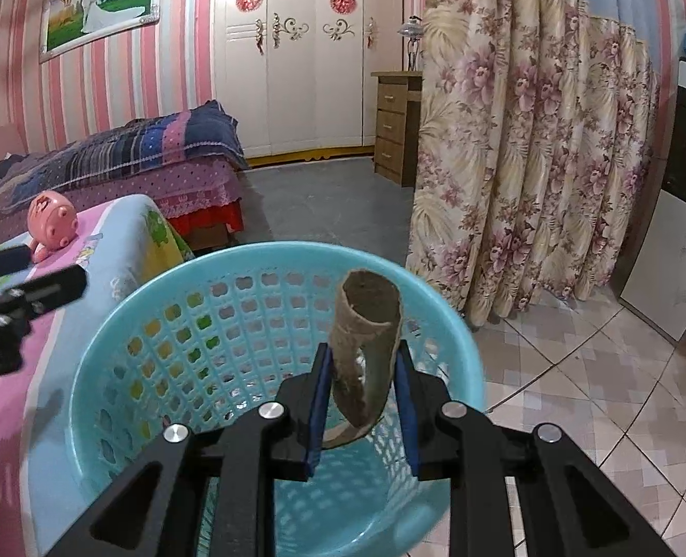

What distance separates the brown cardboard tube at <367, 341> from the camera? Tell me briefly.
Somewhere near 0.10 m.
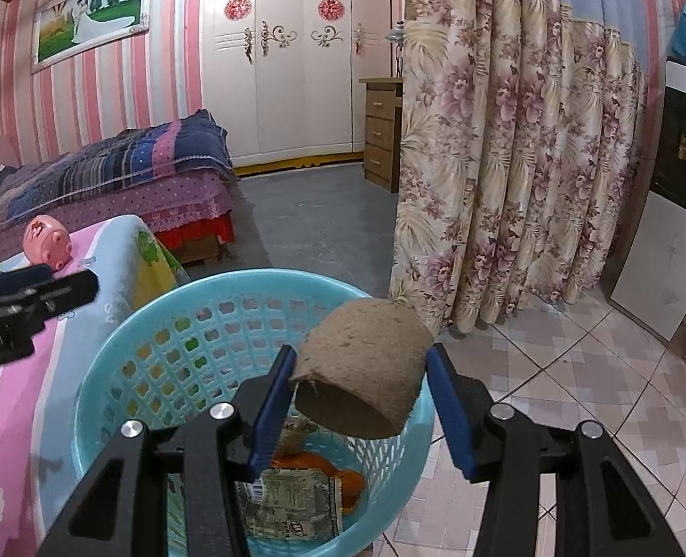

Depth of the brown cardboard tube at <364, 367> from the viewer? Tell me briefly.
Roughly 0.11 m from the viewpoint.
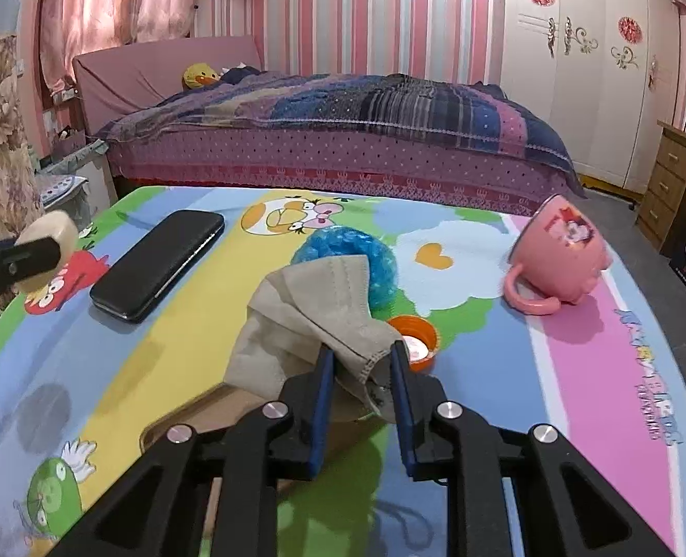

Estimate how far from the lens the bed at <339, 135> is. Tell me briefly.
0.93 m from the camera.
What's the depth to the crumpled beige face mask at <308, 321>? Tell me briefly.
Approximately 0.13 m.
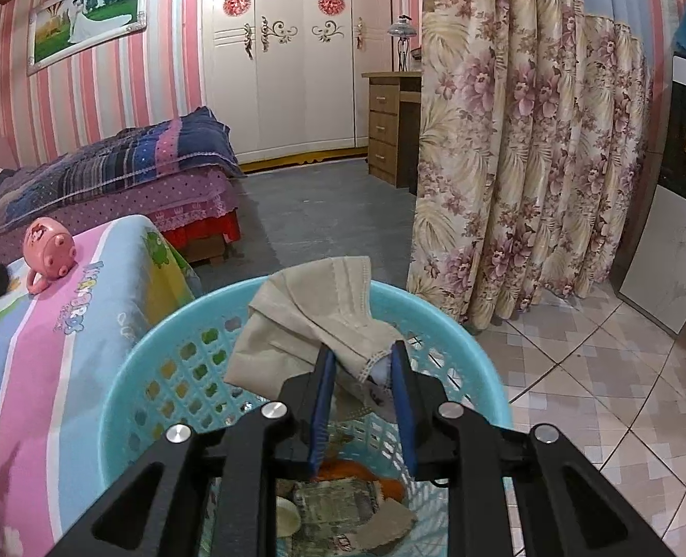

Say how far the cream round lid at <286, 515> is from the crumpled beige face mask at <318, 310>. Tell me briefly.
About 0.26 m, straight-line.
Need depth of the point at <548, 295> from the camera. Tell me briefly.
Depth: 0.97 m.
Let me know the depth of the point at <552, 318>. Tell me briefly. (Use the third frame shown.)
0.21 m from the camera.
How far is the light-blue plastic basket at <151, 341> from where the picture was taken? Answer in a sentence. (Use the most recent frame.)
It's roughly 0.20 m from the lens.
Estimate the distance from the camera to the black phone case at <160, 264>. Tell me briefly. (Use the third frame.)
Estimated at 0.26 m.
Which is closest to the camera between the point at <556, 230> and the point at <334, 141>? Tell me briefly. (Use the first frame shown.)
Closer: the point at <556, 230>
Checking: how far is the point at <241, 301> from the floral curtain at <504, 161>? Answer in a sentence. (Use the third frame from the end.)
That's roughly 0.58 m.
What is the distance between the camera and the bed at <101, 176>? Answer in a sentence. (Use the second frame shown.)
The bed at <101, 176> sits about 0.87 m away.
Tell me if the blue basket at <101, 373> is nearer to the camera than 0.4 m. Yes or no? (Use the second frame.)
Yes
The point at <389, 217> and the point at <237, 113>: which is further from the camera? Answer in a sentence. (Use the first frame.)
I'd go with the point at <237, 113>.
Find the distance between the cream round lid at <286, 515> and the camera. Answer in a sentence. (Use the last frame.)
That's 0.26 m.
